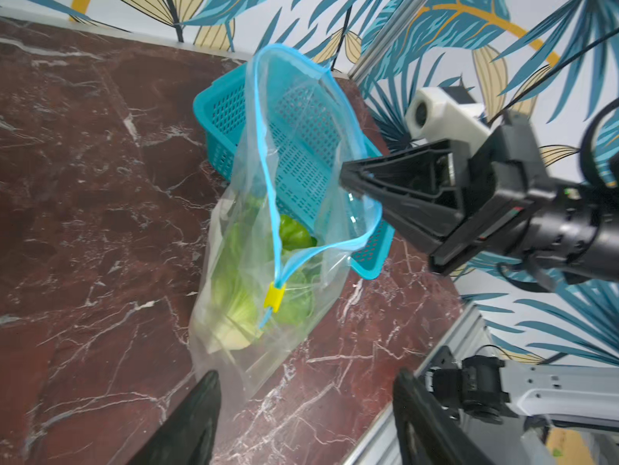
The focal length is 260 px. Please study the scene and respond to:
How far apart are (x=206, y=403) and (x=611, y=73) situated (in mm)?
777

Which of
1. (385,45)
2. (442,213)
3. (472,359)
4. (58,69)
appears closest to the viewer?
(442,213)

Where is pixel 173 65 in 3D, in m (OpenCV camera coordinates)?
(-0.243, -0.279, 0.459)

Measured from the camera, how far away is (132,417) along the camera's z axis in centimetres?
27.8

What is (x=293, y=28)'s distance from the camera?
60.7 cm

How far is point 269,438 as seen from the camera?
0.344 meters

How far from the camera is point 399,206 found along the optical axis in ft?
0.559

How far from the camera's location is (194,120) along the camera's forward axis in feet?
1.462

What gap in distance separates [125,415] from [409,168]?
362mm

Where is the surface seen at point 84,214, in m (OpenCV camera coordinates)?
(-0.275, -0.020, 0.314)

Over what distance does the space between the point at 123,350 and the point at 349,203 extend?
297mm

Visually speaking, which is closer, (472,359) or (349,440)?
(349,440)

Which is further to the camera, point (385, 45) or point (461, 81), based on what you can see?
point (385, 45)

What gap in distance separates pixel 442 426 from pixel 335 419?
40.3 centimetres

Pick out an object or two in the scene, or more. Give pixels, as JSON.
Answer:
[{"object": "slider", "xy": [274, 297]}]

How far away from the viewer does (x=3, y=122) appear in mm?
301

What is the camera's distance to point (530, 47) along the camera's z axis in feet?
1.799

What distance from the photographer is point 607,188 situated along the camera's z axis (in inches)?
6.56
